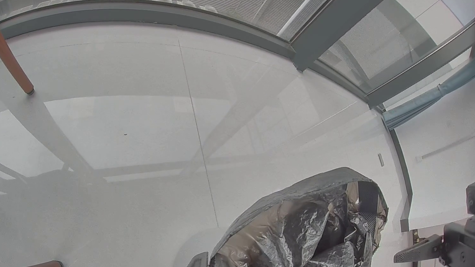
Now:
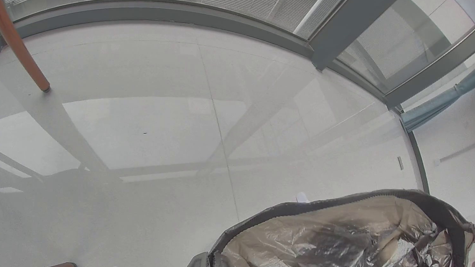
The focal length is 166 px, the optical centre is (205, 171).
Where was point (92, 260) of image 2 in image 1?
[78, 258]
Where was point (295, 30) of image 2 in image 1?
[279, 32]
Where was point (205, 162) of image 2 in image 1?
[186, 161]
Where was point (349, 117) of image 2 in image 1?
[330, 116]
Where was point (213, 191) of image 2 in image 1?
[194, 189]
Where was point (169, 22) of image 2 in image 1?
[153, 23]
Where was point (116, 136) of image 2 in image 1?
[100, 137]
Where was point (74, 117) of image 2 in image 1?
[58, 118]
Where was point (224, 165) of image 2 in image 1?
[205, 164]
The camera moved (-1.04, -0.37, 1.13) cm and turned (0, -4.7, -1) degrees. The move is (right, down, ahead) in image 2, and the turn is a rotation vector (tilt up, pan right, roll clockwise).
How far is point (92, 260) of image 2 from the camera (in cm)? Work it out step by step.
Same point in image 1: (78, 258)
Lens distortion: too large to triangulate
Estimated depth ≈ 24.3 cm
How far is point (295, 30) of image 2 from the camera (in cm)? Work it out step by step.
Same point in image 1: (279, 32)
Lens distortion: too large to triangulate
Estimated depth ≈ 62.1 cm
